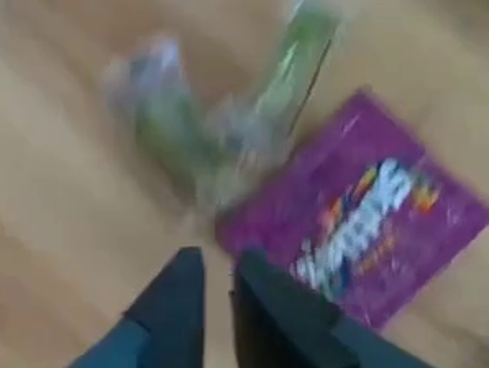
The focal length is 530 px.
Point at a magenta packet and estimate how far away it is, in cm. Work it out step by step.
Location: (360, 229)
Endpoints: (291, 159), (418, 290)
Size in the image = sqrt((418 - 291)**2 + (290 - 159)**2) = 182 px
Real size ~ 7.1 cm
Depth = focal length * real size / size in the image = 530 * 7.1 / 182 = 20.7 cm
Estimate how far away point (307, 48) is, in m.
0.210
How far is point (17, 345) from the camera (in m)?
0.219
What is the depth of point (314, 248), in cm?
20.8
